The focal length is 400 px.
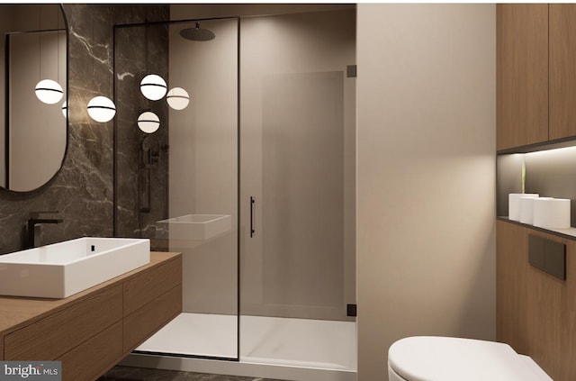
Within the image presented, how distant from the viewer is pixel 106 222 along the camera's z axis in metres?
2.54

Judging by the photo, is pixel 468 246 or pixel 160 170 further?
pixel 160 170

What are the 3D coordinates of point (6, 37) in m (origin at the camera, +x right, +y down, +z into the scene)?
(-1.26, -0.68, 1.80)

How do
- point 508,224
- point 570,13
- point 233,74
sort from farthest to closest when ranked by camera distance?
1. point 233,74
2. point 508,224
3. point 570,13

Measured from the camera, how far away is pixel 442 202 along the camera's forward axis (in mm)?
1995

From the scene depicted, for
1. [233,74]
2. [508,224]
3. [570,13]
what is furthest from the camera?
[233,74]

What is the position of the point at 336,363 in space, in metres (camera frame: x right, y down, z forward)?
(0.29, 1.04, 2.42)

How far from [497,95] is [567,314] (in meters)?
1.09

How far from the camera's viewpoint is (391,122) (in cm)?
202

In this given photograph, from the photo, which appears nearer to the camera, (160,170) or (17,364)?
(17,364)

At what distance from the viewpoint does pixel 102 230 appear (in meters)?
2.50

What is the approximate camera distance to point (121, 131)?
2590mm

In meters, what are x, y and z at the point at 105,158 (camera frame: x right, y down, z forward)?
(-1.14, -0.20, 2.52)

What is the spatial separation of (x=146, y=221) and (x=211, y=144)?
0.65m

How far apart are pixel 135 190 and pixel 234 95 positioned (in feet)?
2.92

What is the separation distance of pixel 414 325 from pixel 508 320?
427mm

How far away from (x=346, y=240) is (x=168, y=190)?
1264 mm

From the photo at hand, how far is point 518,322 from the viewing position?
5.47 ft

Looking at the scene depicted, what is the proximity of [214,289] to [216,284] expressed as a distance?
37mm

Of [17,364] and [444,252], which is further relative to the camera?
[444,252]

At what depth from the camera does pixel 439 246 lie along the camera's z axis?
6.56ft

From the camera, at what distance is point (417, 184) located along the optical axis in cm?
201

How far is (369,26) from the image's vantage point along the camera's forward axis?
6.66 feet
